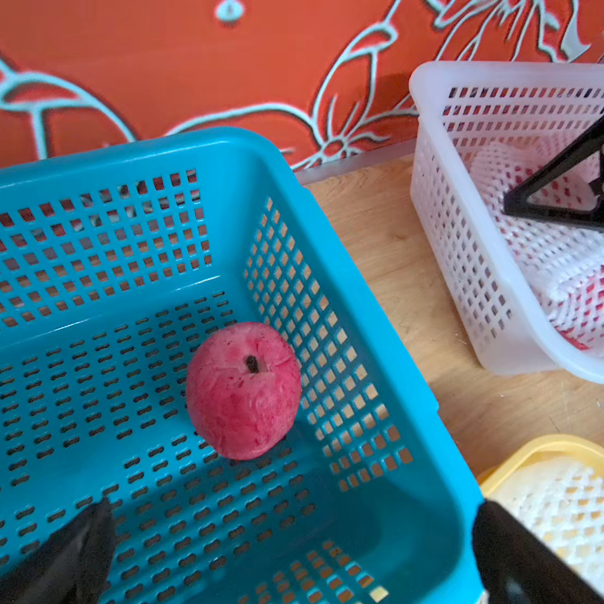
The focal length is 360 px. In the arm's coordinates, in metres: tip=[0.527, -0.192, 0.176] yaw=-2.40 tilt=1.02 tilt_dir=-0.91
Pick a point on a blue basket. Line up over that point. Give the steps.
Blue basket: pixel (49, 168)
Going straight down, the gripper lands at: (264, 536)
Error right in the image: about -0.129 m
Error up in the image: about 0.159 m
Image right, in the arm's axes = (cos(yaw), sin(yaw)) = (cos(-2.40), sin(-2.40)) = (-0.737, -0.675)
Image up, in the arm's axes = (-sin(yaw), cos(yaw)) = (0.675, -0.737)
Move = error right * image right + error up * image up = -0.129 * (-0.737, -0.675) + 0.159 * (0.675, -0.737) = (0.202, -0.030) m
New position = tip + move = (0.527, -0.192) + (0.202, -0.030) = (0.729, -0.222) m
Distance to move = sqrt(0.202^2 + (-0.030)^2) = 0.204 m
Lined up already (within 0.02 m)? 0.204 >= 0.02, so no
